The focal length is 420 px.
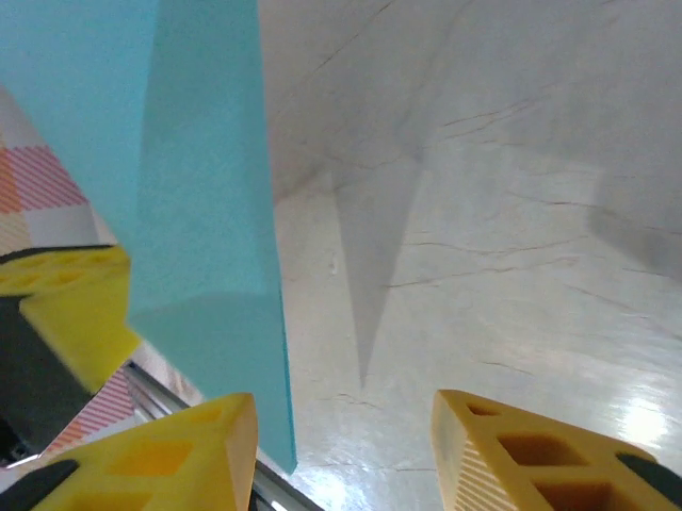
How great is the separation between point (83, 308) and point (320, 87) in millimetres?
127

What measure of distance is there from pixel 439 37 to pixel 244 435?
0.427ft

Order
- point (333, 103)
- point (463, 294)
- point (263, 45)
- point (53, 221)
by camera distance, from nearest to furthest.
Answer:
1. point (463, 294)
2. point (333, 103)
3. point (263, 45)
4. point (53, 221)

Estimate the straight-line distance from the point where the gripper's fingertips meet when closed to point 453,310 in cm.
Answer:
7.7

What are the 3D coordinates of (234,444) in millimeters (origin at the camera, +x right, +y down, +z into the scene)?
(-19, 35, 78)

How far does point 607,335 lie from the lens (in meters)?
0.117

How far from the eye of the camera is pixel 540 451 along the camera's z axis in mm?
72

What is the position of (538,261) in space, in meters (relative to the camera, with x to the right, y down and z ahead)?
(0.062, 0.001, 0.127)

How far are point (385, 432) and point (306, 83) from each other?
0.552 feet

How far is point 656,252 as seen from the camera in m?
0.104

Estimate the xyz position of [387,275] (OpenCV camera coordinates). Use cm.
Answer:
(2.2, 0.8, 17.7)

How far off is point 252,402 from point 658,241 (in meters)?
0.106

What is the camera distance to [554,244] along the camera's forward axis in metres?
0.123

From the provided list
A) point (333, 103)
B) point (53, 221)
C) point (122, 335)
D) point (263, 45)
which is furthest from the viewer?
point (53, 221)

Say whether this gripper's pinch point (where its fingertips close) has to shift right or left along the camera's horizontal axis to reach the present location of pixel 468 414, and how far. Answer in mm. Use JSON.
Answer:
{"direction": "right", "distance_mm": 23}

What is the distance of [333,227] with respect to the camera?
197mm

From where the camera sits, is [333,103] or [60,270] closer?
[60,270]

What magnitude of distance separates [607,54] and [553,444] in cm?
9.4

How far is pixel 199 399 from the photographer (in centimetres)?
40.2

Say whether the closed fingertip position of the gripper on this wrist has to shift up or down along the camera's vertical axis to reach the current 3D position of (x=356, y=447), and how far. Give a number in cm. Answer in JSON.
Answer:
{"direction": "down", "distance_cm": 6.7}

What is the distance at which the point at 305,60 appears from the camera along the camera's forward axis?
18.6 centimetres

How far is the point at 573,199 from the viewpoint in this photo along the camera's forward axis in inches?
4.57

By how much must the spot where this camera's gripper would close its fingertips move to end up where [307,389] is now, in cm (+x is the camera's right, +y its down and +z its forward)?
(-1.9, 4.3, 15.5)

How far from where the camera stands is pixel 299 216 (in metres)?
0.215

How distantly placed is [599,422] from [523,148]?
0.085m

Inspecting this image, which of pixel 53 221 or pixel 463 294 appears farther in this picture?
pixel 53 221

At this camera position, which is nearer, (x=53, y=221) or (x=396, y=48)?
(x=396, y=48)
